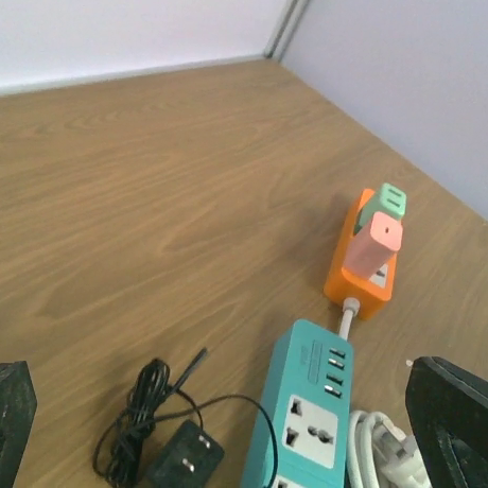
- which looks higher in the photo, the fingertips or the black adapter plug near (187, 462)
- The fingertips.
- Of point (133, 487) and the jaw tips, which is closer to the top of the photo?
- The jaw tips.
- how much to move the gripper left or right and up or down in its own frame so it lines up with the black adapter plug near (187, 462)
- Left: 16 mm, down: 125 mm.
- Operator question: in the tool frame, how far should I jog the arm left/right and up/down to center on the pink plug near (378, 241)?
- Right: 127 mm, down: 73 mm.
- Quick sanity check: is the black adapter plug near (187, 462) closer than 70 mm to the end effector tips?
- Nope.
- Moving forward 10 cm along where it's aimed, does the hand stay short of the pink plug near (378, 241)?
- Yep.
